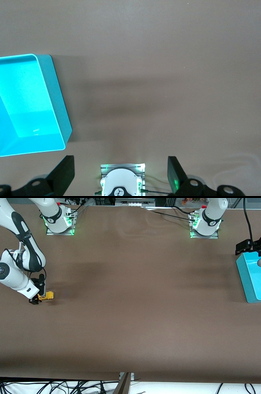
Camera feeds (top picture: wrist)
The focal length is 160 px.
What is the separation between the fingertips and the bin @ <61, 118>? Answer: Approximately 43.4 cm.
